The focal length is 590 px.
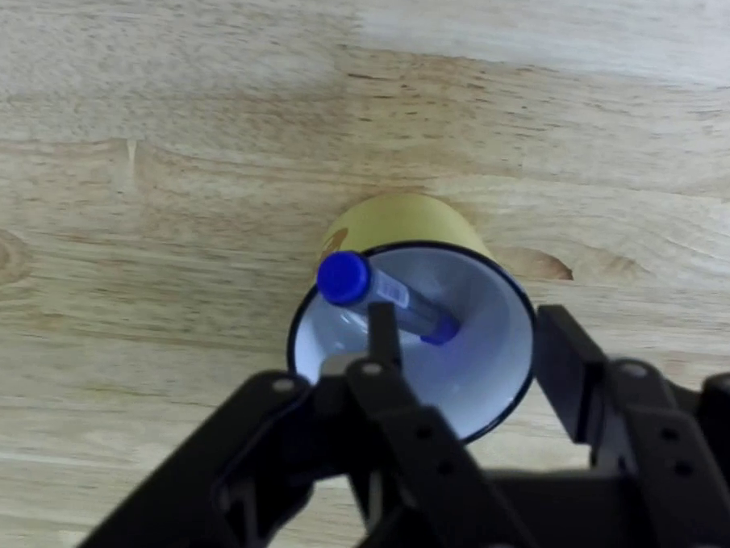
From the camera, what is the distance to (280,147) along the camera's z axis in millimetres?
279

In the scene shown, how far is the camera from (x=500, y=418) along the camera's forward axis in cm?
23.7

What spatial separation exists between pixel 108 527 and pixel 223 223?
0.221 metres

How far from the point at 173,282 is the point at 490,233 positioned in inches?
6.49

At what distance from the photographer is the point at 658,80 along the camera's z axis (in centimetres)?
26.9

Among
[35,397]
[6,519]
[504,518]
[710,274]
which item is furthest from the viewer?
[6,519]

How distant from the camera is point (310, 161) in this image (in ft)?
0.924

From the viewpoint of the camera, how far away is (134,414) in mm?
340

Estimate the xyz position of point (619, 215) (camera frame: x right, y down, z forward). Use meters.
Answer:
(0.127, -0.029, 0.295)

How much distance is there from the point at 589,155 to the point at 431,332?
0.113 meters

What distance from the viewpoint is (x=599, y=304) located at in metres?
0.316

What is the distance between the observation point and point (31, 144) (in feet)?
0.907

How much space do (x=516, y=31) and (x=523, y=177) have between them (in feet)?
0.217

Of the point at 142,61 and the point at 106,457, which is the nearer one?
the point at 142,61

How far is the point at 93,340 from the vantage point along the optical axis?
32.0cm

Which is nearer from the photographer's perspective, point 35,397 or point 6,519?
point 35,397

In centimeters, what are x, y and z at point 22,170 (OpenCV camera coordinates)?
(-16.3, -4.9, 28.1)

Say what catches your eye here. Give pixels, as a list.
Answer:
- pale label [391, 291]
